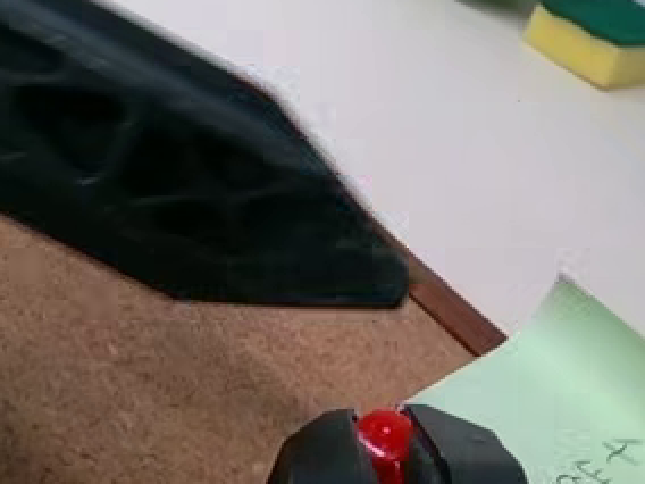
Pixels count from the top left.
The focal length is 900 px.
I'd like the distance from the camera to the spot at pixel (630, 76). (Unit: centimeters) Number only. 61.4
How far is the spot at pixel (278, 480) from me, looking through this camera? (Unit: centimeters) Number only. 7.7
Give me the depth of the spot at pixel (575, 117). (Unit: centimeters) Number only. 53.6
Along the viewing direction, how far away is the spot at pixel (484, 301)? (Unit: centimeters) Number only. 34.0
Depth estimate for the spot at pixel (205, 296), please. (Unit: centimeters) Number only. 12.2
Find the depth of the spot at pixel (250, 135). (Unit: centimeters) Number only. 11.5
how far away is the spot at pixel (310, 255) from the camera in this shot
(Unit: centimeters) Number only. 12.4
